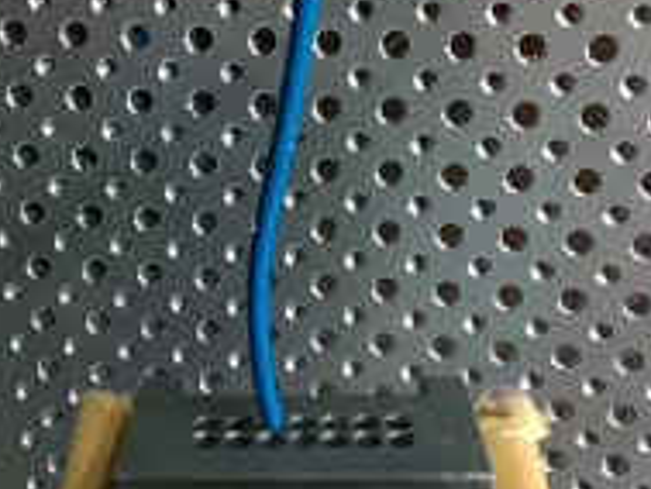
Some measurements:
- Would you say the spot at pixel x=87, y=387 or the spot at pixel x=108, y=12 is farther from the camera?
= spot at pixel x=87, y=387
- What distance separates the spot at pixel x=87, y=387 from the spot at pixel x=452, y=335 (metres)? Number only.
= 0.132
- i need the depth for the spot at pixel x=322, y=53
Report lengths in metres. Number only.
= 0.316
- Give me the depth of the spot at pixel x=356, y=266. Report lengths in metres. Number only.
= 0.342
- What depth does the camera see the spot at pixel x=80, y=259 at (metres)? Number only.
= 0.351
